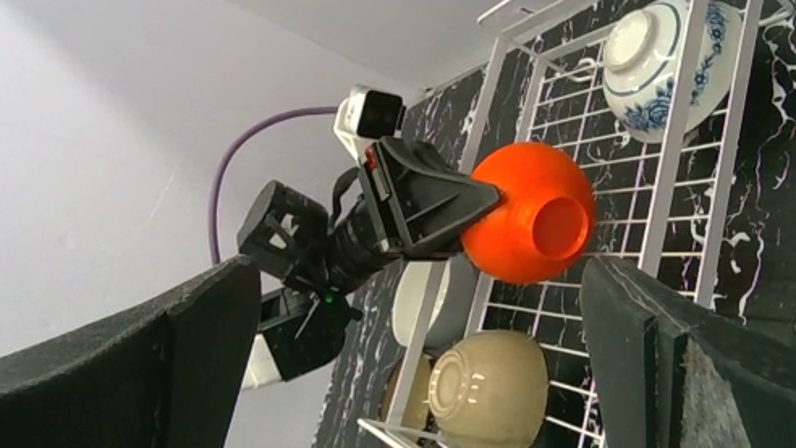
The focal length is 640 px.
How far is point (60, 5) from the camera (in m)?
0.89
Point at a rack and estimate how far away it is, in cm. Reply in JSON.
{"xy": [660, 194], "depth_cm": 37.6}
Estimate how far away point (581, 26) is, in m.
0.73
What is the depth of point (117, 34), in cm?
92.2
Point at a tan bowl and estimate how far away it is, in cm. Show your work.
Location: (489, 382)
Endpoints: (429, 399), (546, 399)
Apparent size = 546 − 429 = 117 px
Actual size ≈ 9.4 cm
Distance = focal length × actual size ÷ apparent size = 640 × 9.4 ÷ 117 = 51.4 cm
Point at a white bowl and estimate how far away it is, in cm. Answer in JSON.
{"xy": [643, 46], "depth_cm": 44.5}
